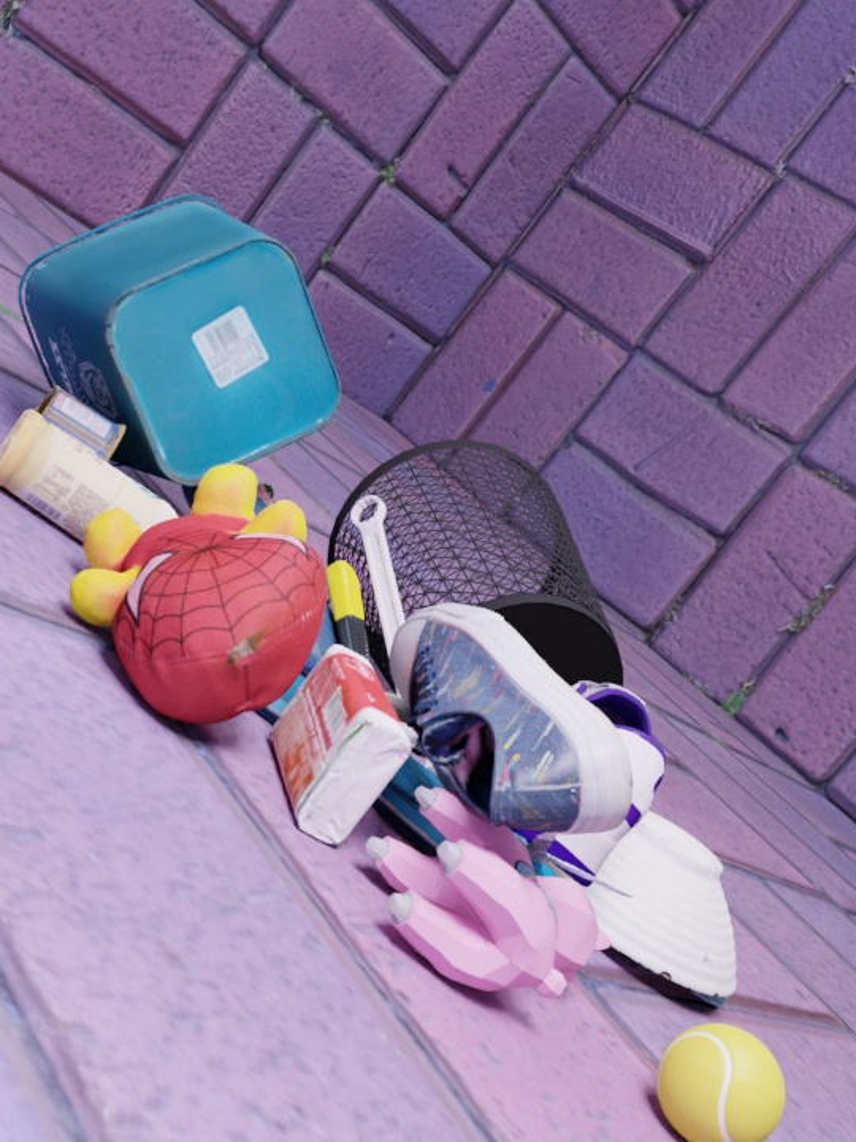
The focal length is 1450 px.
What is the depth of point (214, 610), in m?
0.809
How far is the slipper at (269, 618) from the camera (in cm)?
112.0
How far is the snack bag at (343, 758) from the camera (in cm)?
84.4
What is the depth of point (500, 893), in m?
0.763
